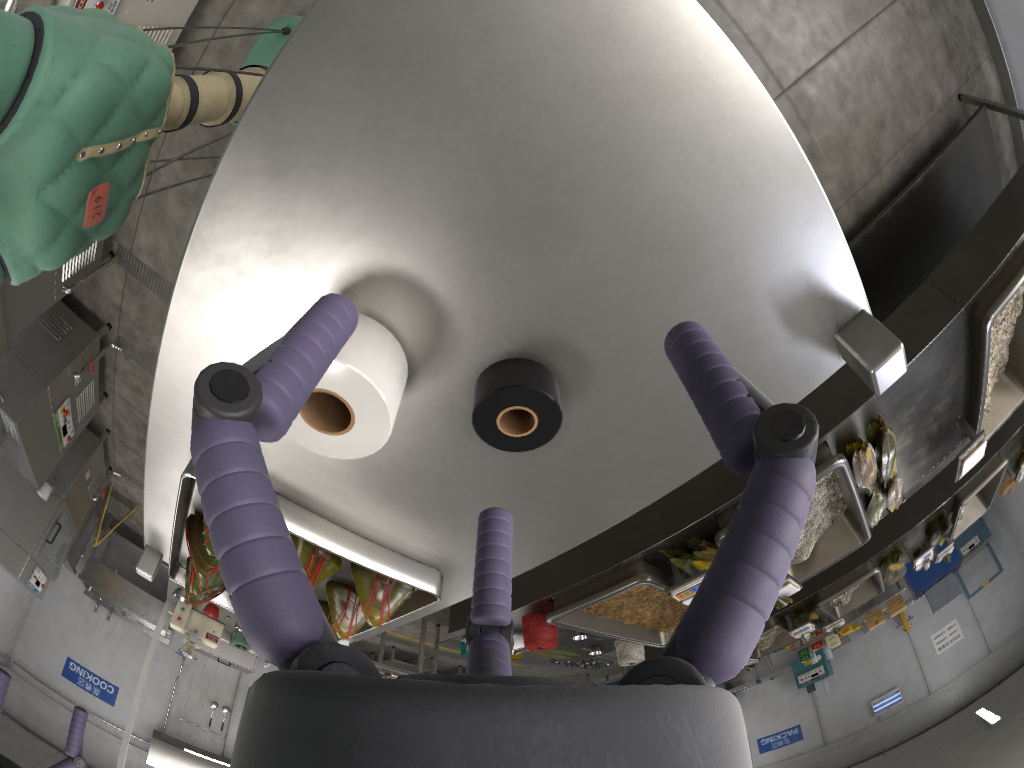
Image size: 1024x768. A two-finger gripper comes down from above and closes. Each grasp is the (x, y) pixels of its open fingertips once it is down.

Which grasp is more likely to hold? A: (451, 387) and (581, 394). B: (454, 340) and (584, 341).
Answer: A

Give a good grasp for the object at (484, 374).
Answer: [[458, 399], [573, 395]]

